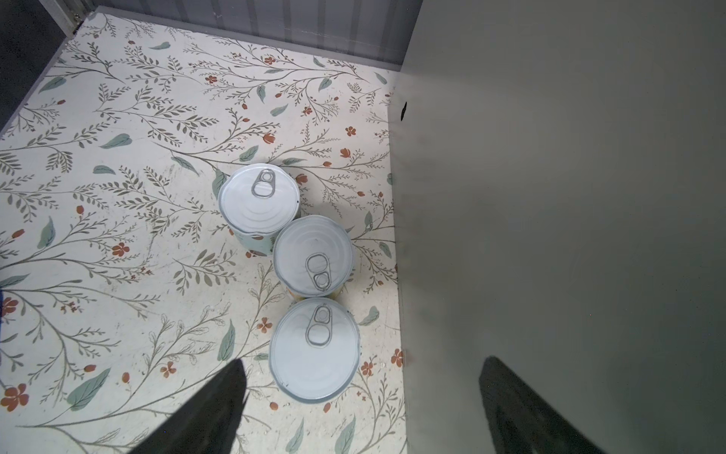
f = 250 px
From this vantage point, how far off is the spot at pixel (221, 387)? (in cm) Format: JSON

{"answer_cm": 7.8}

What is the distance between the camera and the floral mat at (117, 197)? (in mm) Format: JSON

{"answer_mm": 284}

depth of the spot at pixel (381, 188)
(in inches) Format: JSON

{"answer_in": 13.9}

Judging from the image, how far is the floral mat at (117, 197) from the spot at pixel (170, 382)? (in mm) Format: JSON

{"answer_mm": 198}

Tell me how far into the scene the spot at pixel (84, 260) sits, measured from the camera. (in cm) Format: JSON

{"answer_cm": 25.4}

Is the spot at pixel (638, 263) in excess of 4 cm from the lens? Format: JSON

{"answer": true}

